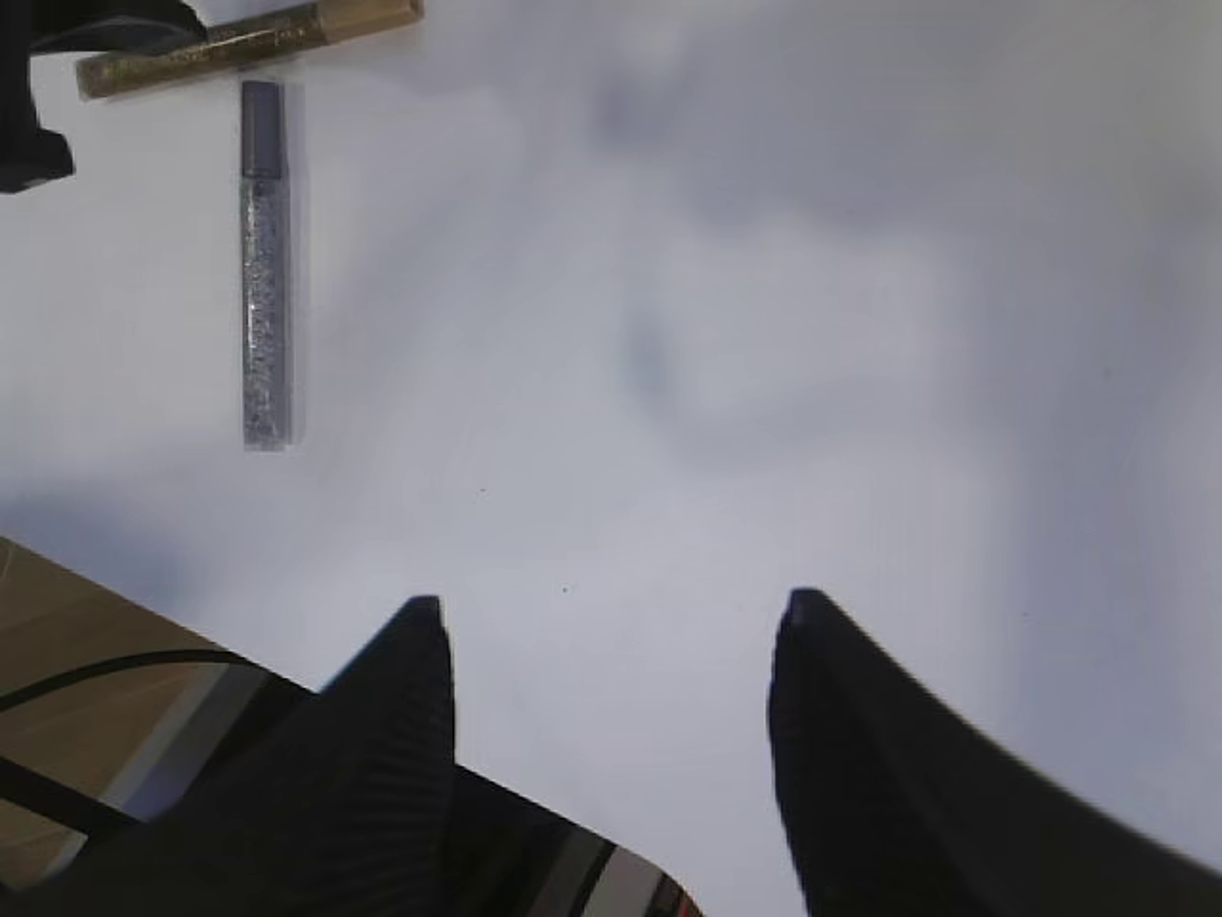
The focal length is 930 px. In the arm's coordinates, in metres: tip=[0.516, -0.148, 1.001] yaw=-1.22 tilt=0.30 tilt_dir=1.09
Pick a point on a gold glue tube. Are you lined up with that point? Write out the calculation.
Gold glue tube: pixel (249, 37)
Where the gripper would land: (717, 373)
Offset right in the picture ≈ -0.164 m
Offset up in the picture ≈ 0.113 m
Picture right, in the arm's axes = (cos(yaw), sin(yaw)) = (cos(-1.22), sin(-1.22)) = (0.344, -0.939)
Picture up, in the arm's axes = (-sin(yaw), cos(yaw)) = (0.939, 0.344)
Move = offset right * picture right + offset up * picture up = -0.164 * (0.344, -0.939) + 0.113 * (0.939, 0.344) = (0.050, 0.193) m
Target = tip + move = (0.516, -0.148) + (0.050, 0.193) = (0.566, 0.045) m
Distance to move = sqrt(0.050^2 + 0.193^2) = 0.199 m
Lined up (within 0.02 m)? 0.199 >= 0.02, so no
